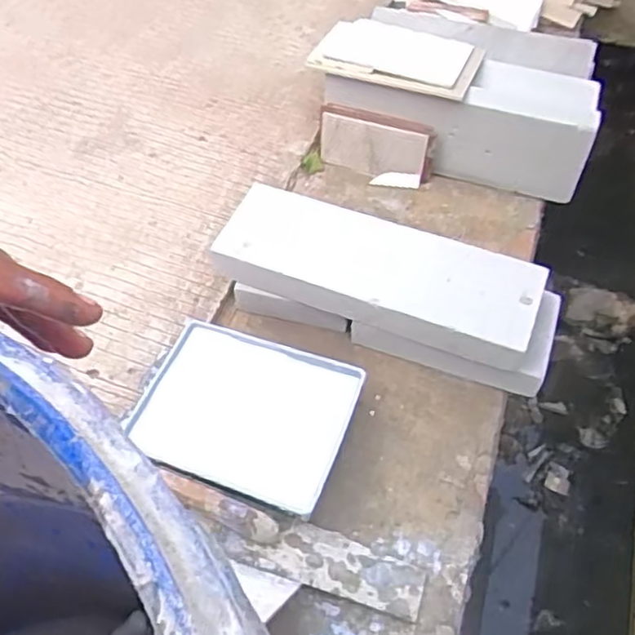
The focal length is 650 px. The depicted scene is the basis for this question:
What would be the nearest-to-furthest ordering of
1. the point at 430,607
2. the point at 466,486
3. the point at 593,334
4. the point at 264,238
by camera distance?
the point at 430,607 → the point at 466,486 → the point at 264,238 → the point at 593,334

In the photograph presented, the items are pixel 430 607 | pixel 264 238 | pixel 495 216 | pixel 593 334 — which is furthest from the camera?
pixel 593 334

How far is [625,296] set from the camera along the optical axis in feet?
6.426

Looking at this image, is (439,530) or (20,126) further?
(20,126)

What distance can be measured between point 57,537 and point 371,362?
31.19 inches

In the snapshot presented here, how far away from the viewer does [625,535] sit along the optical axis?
1498 millimetres

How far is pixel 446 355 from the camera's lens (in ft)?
3.899

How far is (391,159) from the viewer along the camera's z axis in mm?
1508

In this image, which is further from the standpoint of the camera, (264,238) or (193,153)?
(193,153)

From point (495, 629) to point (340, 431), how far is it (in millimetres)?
669

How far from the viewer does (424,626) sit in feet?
3.180

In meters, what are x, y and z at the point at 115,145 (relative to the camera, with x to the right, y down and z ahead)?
(-0.486, -0.413, 1.564)

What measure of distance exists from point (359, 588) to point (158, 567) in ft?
2.953

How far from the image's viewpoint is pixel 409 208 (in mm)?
1482

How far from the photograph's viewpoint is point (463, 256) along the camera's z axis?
3.858 feet

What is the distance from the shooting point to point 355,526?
3.485 ft

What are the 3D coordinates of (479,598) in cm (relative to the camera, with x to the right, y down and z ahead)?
(36.5, 63.4, 146.7)

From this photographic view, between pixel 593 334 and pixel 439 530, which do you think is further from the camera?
pixel 593 334

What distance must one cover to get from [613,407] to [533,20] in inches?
46.41

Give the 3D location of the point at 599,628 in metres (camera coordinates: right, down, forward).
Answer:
(0.604, 0.665, 1.392)

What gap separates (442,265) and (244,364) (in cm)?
40.2

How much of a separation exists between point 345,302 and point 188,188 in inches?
20.77

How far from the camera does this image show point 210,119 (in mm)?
1635
